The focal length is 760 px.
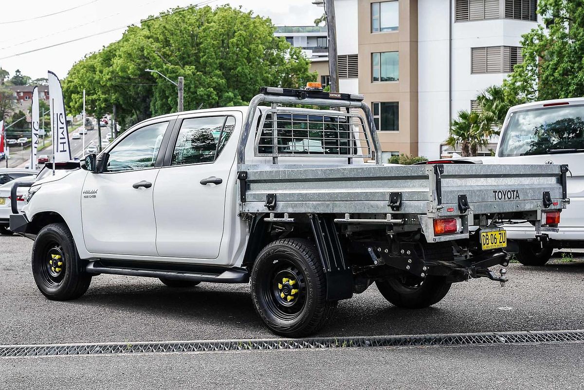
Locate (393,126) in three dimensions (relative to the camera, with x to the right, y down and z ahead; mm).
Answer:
(5678, -3808, 42156)

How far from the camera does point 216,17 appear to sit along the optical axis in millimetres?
47031

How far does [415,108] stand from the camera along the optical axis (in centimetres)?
4153

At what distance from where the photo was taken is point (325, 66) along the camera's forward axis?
56.6 meters

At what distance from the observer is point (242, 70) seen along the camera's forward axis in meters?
46.1

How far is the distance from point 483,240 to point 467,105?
3527cm

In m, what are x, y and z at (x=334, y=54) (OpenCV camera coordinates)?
(1.18, -3.89, 20.95)

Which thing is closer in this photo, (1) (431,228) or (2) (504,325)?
(1) (431,228)

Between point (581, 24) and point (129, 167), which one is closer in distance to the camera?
point (129, 167)

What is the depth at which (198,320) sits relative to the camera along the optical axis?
7.40m

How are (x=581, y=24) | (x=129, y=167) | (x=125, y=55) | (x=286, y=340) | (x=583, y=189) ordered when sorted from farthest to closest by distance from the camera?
(x=125, y=55), (x=581, y=24), (x=583, y=189), (x=129, y=167), (x=286, y=340)

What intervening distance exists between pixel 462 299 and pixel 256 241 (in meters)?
2.70

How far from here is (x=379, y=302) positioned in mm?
8219

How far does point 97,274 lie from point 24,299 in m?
1.05

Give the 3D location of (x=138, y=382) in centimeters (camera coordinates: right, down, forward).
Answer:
(-106, 130, 523)

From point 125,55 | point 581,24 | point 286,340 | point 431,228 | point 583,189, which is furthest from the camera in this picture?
point 125,55

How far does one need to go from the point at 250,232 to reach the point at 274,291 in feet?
1.89

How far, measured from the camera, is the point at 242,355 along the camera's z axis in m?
5.98

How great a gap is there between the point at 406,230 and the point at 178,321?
268cm

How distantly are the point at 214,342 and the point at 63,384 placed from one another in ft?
4.87

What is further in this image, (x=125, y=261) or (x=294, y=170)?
(x=125, y=261)

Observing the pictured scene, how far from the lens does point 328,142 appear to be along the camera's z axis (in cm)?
812

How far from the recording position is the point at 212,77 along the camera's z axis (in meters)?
46.0
